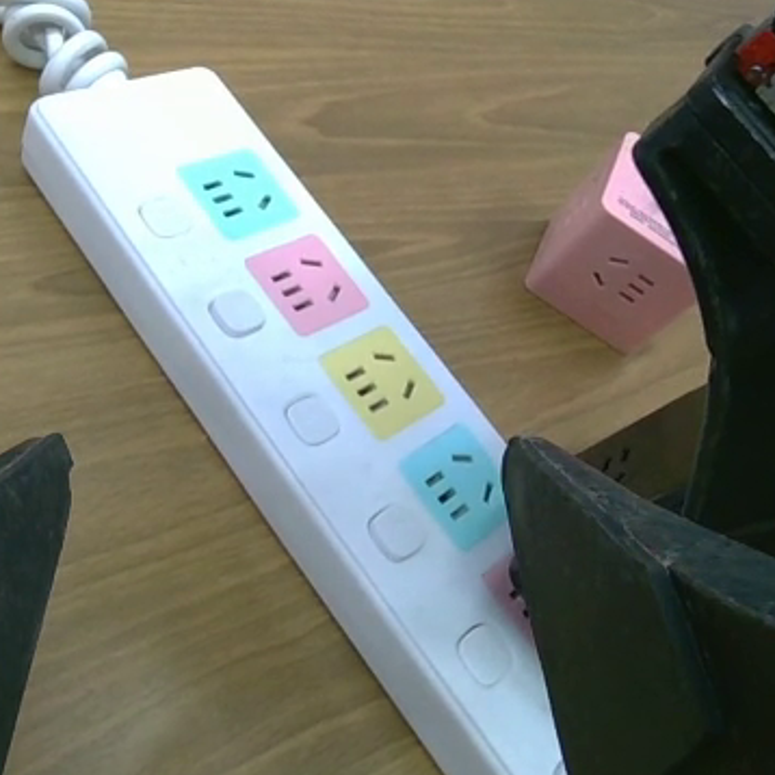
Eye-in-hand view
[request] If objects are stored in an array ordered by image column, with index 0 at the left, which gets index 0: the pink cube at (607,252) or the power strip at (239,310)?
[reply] the power strip
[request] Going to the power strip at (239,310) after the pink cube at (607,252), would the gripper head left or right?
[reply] left
